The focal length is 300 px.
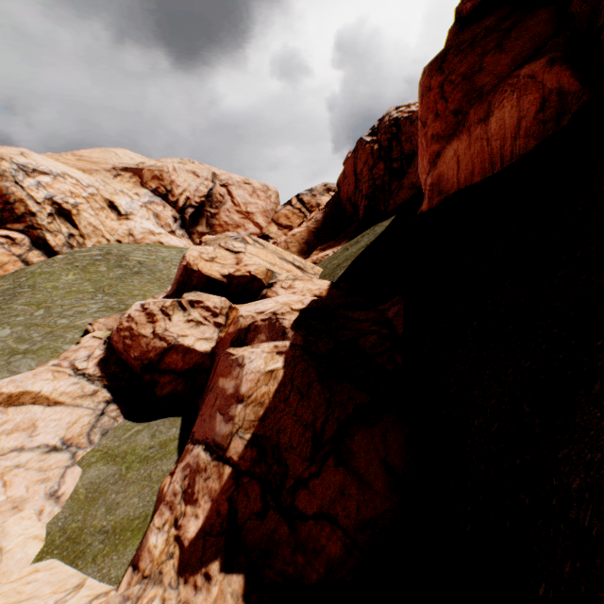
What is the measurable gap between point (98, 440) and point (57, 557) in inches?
176

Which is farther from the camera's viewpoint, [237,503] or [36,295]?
[36,295]

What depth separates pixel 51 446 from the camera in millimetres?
11297

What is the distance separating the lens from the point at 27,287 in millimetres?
25703

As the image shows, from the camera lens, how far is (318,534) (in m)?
6.32

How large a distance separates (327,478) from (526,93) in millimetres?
12961

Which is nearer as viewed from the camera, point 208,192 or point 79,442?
point 79,442

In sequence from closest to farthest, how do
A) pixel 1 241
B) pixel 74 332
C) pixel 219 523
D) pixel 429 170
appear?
pixel 219 523 → pixel 429 170 → pixel 74 332 → pixel 1 241

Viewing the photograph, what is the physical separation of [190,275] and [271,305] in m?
5.70

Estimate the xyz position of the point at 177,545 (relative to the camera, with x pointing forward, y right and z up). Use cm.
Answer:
(700, -288, -564)

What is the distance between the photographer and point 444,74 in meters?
12.1

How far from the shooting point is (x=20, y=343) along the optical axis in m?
17.8

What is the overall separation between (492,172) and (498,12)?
19.7 ft

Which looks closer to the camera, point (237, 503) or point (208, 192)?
point (237, 503)

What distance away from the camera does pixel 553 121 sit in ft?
31.4

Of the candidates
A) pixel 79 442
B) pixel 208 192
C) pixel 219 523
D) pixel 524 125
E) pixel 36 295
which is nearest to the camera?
pixel 219 523

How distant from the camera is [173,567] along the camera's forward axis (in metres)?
6.69

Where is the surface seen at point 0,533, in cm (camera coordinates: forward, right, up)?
(834, -833, -640)

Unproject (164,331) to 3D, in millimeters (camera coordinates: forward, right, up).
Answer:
(13977, -6355, -1376)

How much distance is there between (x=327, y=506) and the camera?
6.60 m

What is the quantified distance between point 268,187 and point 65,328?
5451cm

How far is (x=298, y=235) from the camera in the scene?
3475 centimetres

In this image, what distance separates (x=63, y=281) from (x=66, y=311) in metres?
6.88
